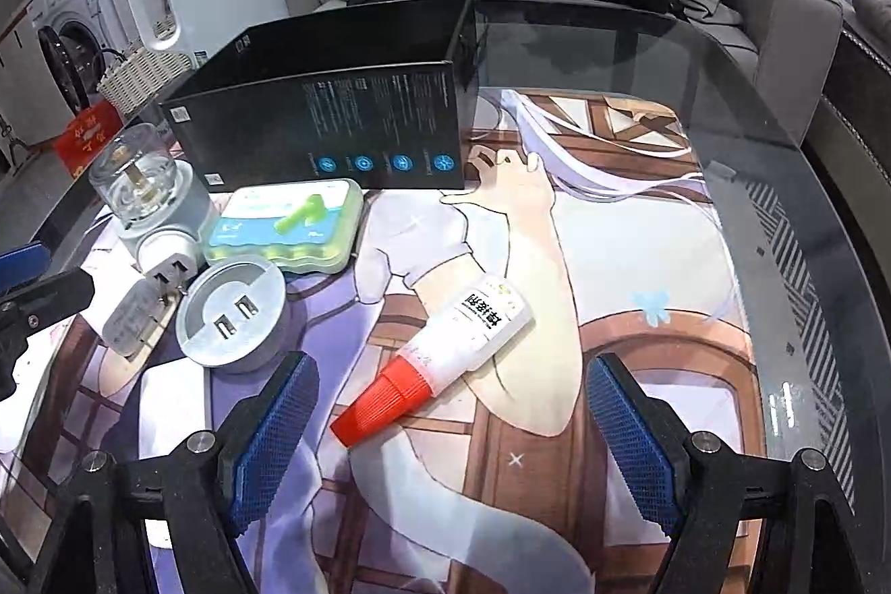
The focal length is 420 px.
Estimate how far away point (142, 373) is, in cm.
15.6
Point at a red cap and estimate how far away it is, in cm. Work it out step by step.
Position in the image: (388, 400)
Edge pixels: (363, 390), (394, 421)
Apparent span = √((394 - 363)² + (421 - 390)²) = 44 px
Actual span ≈ 1.5 cm
Distance from the camera = focal length × actual span / apparent span = 420 × 1.5 / 44 = 14.3 cm
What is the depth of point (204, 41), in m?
0.384
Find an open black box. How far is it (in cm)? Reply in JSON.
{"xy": [332, 115], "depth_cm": 18.8}
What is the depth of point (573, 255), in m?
0.181
